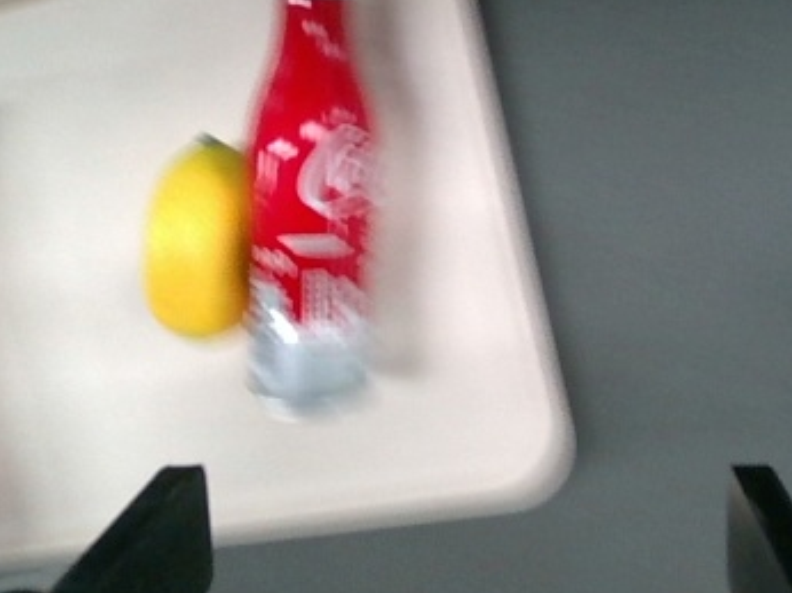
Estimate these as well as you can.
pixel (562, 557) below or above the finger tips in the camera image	below
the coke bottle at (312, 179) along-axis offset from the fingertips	195 mm
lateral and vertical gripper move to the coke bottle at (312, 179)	70 mm left, 29 mm up
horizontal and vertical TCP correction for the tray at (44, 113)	209 mm left, 51 mm up
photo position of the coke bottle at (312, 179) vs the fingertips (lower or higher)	higher
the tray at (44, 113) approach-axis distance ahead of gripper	258 mm
